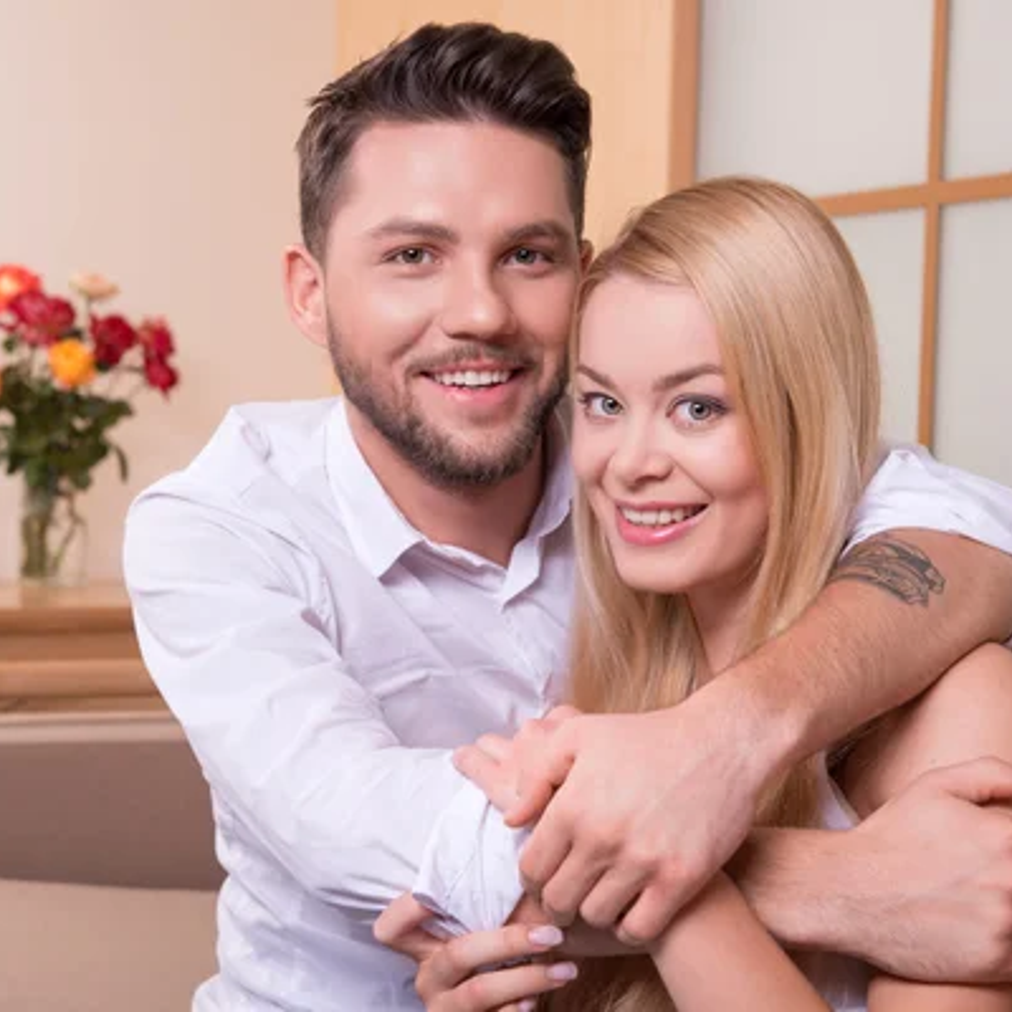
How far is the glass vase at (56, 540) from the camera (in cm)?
366.0
